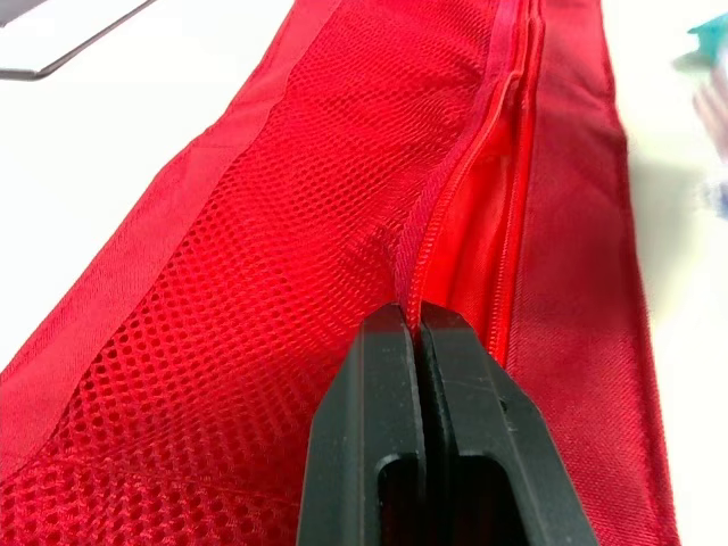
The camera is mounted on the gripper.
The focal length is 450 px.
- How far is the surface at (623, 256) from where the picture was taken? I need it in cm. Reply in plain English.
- From the viewpoint of this photo, the surface at (623, 256) is 14.7 centimetres away.
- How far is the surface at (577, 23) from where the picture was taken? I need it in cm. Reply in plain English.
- From the viewpoint of this photo, the surface at (577, 23) is 23.5 centimetres away.
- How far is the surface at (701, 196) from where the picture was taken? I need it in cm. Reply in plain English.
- From the viewpoint of this photo, the surface at (701, 196) is 17.6 centimetres away.
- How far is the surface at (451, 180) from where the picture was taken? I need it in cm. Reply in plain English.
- From the viewpoint of this photo, the surface at (451, 180) is 11.8 centimetres away.
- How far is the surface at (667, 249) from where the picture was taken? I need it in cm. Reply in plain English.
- From the viewpoint of this photo, the surface at (667, 249) is 16.1 centimetres away.
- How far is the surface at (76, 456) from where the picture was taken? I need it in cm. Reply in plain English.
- From the viewpoint of this photo, the surface at (76, 456) is 9.9 centimetres away.
